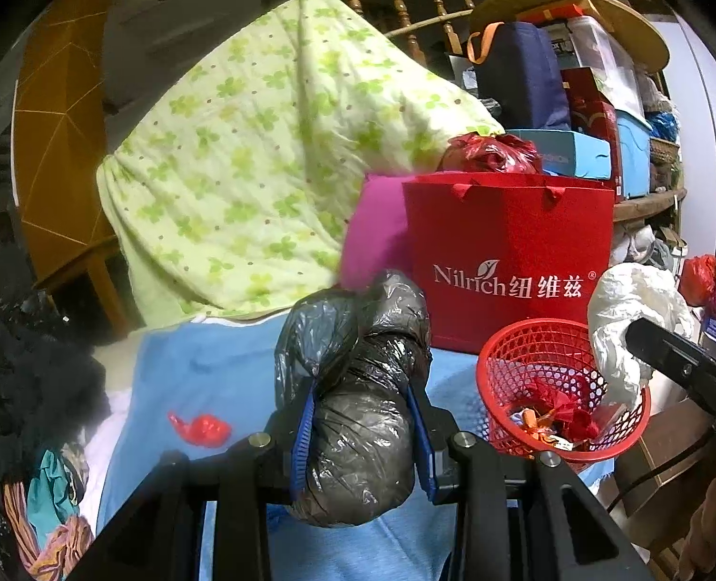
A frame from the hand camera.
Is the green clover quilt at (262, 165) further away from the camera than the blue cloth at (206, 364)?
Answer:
Yes.
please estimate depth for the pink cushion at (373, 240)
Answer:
68.0 centimeters.
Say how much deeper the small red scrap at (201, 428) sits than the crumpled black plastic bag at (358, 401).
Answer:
33.6 centimeters.
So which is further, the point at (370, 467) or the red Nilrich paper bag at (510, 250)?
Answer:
The red Nilrich paper bag at (510, 250).
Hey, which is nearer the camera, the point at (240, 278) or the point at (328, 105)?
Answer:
The point at (328, 105).
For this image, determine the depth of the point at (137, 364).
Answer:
65.3 centimeters.
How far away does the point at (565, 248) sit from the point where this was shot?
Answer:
33.7 centimeters.
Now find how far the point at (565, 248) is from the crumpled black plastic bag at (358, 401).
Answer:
39.6 centimeters.
